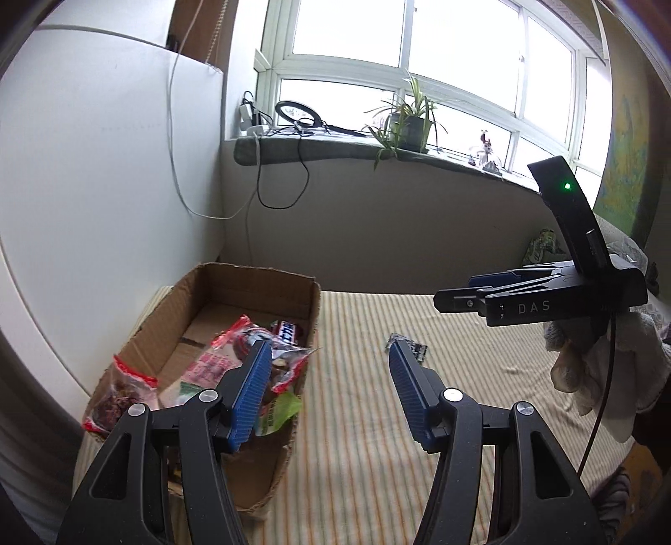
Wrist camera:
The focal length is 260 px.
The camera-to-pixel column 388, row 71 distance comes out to 103 cm.
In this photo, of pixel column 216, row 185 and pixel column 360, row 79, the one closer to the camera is pixel column 216, row 185.
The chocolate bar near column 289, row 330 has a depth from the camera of 27 cm.
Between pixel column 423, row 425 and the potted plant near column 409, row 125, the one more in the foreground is pixel column 423, row 425.
